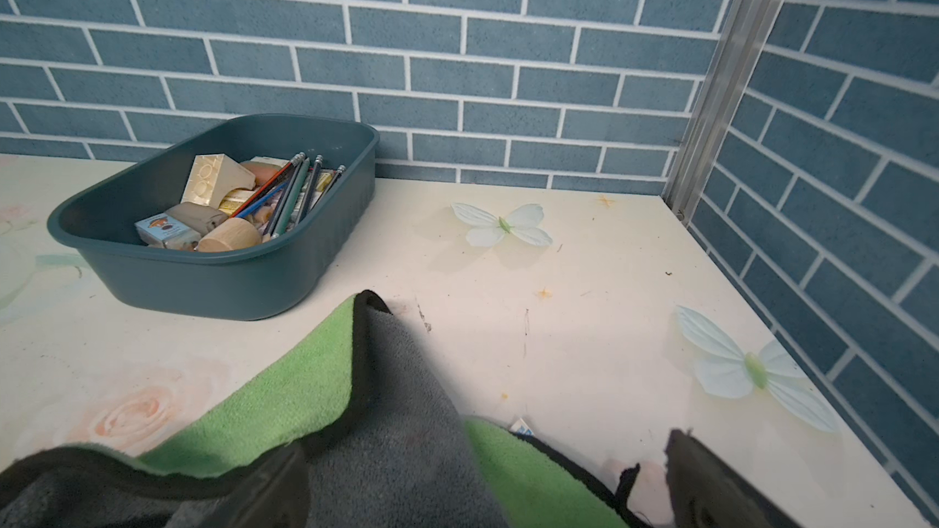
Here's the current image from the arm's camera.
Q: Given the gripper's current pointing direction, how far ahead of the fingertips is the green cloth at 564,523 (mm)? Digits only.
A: 39
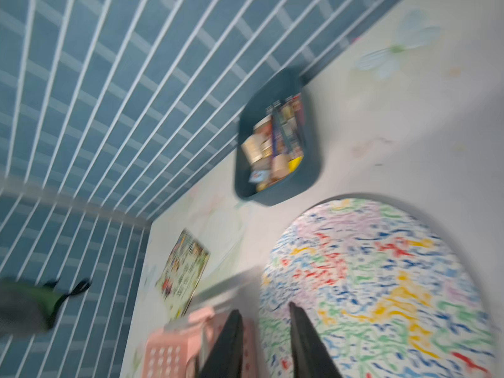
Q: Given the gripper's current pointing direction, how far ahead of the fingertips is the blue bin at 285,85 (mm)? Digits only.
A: 428
